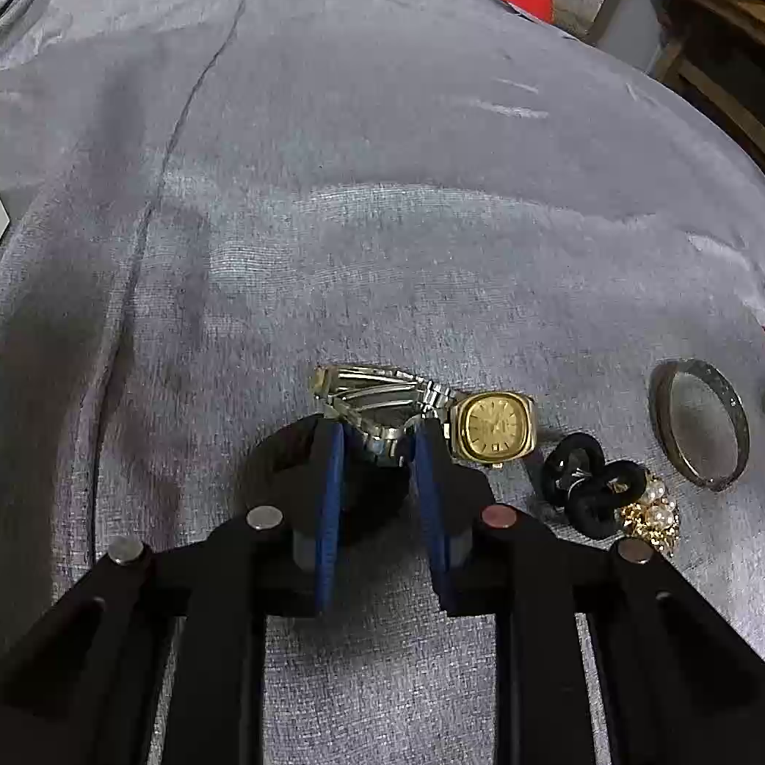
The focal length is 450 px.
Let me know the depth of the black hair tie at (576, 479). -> 131 millimetres
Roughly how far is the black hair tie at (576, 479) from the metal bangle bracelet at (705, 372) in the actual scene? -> 110 millimetres
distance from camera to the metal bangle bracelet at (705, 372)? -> 176 millimetres
